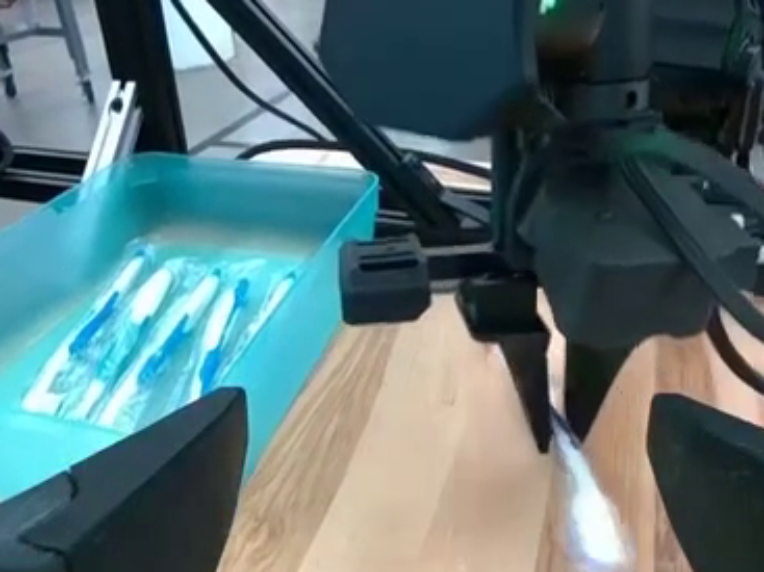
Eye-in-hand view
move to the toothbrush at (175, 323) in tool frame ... 13 cm left, 9 cm down, 26 cm forward
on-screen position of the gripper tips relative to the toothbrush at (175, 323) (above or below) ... below
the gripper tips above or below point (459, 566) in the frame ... above
